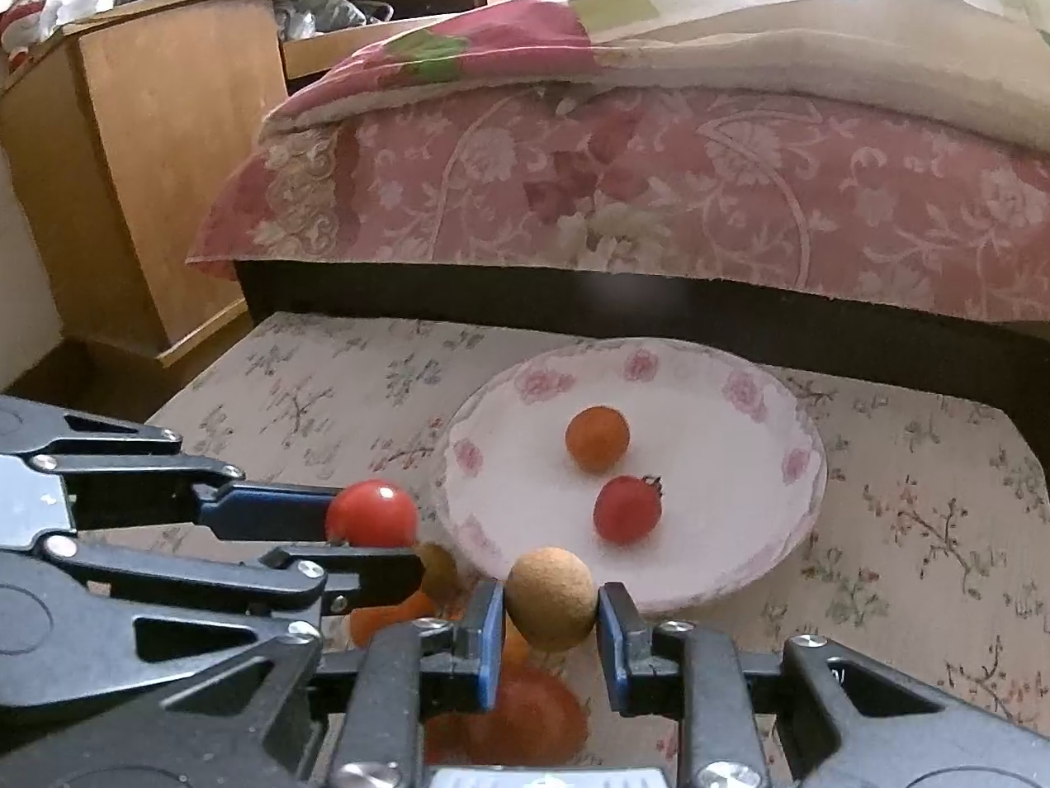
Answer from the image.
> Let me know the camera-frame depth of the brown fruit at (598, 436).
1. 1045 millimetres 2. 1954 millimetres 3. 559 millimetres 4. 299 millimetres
4
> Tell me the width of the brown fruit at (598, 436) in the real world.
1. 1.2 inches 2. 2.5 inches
1
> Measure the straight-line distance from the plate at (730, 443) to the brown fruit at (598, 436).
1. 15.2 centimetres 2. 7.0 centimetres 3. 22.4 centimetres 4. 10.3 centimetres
2
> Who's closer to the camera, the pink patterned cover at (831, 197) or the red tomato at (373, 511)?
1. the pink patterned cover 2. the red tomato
2
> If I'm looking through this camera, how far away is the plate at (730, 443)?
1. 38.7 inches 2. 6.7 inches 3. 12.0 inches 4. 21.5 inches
3
